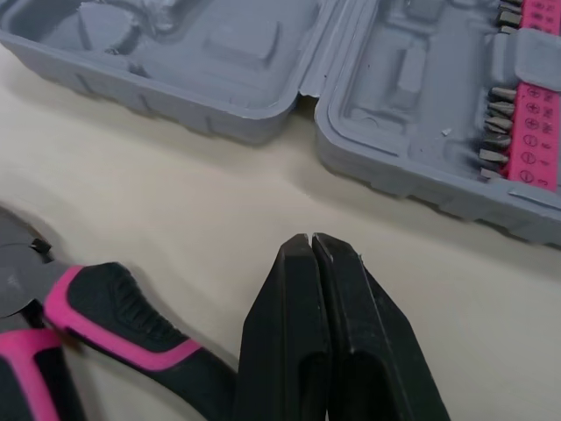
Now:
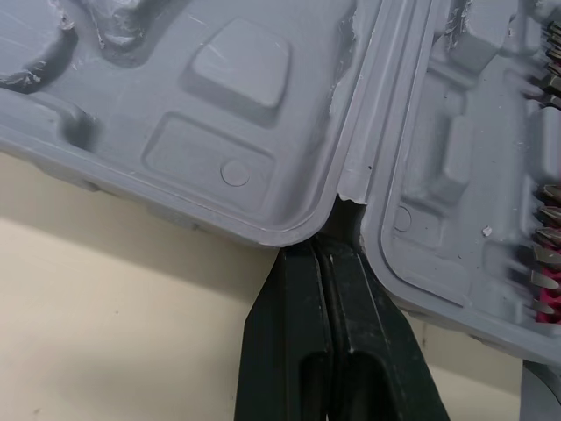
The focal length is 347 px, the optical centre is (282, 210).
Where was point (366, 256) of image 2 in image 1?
moved
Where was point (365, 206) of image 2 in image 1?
moved
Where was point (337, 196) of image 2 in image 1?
moved
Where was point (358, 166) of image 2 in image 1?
moved
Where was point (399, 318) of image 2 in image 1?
on the gripper
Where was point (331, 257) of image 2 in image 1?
on the gripper
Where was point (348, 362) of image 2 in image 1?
on the gripper
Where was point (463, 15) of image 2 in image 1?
out of view
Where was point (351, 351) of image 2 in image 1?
on the gripper
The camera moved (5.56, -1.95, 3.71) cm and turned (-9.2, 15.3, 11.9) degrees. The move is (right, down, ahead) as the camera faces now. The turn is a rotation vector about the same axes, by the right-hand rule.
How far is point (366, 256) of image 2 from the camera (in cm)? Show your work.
Same point in image 1: it moved, so can't triangulate
Depth by eye ≈ 7.8 cm
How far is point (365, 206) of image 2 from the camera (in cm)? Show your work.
Same point in image 1: it moved, so can't triangulate
Depth by eye ≈ 8.3 cm
